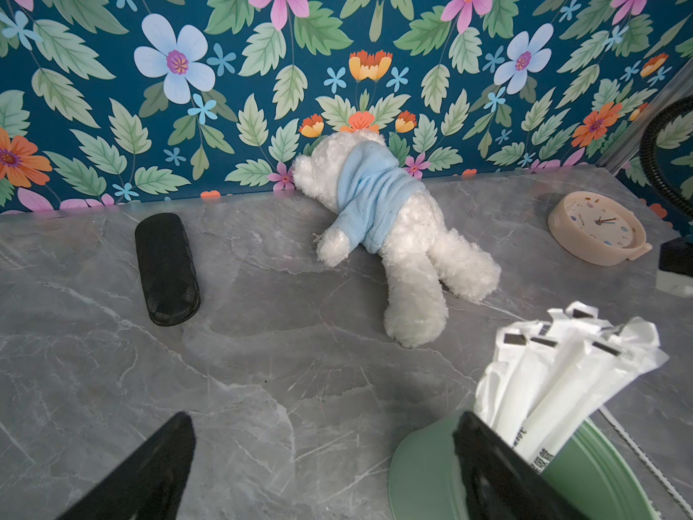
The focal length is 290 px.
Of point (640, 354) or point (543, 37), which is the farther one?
point (543, 37)

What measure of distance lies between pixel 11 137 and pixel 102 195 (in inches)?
4.36

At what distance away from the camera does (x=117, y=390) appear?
0.968 feet

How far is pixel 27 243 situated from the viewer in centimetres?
37.9

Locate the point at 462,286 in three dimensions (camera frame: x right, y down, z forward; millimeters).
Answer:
(155, 33, 402)

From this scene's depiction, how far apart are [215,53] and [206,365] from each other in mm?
349

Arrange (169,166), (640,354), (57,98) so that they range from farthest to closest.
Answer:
(169,166) → (57,98) → (640,354)

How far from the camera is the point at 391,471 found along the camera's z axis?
0.927ft

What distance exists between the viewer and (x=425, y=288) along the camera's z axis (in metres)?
0.349

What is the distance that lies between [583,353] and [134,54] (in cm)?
48.7

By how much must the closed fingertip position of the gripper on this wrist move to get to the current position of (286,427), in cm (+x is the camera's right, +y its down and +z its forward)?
(-5.8, 11.2, 20.4)

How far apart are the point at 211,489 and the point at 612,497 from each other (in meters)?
0.301

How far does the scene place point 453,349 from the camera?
1.228ft

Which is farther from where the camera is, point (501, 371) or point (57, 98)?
point (57, 98)

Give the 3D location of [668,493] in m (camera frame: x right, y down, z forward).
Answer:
(0.328, 0.223, 0.316)

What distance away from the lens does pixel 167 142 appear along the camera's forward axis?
399 mm

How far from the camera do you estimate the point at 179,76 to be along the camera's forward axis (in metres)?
0.350

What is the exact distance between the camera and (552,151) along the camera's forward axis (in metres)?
0.614

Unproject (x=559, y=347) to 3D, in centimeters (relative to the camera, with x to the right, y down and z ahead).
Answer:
(11.4, 4.4, 16.2)

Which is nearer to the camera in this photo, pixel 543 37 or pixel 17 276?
pixel 17 276

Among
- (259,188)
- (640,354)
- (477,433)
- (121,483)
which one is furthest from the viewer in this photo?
(259,188)

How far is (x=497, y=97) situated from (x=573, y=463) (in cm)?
48.5

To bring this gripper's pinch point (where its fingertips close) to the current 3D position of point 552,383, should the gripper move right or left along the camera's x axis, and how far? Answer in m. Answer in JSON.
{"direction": "right", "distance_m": 0.117}

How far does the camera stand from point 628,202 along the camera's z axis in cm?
60.9

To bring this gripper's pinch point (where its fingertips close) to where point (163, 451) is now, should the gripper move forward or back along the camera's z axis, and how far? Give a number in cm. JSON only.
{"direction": "back", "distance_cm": 2.1}

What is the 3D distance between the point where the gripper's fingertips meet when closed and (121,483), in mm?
56

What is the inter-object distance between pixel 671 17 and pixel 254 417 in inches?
31.62
